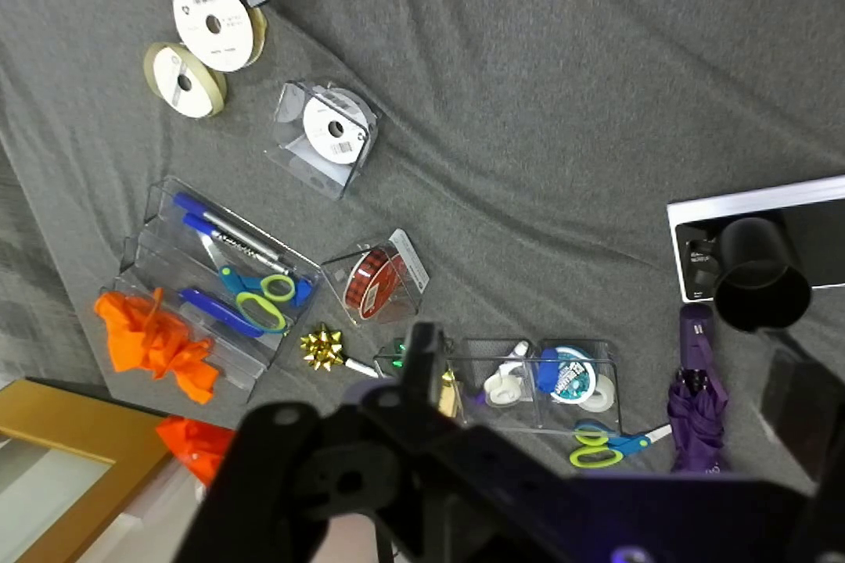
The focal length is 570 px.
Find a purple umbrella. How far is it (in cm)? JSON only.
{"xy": [698, 396], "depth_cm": 72.3}
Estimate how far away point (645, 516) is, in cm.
8.5
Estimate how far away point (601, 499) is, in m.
0.082
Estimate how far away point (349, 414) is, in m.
0.117
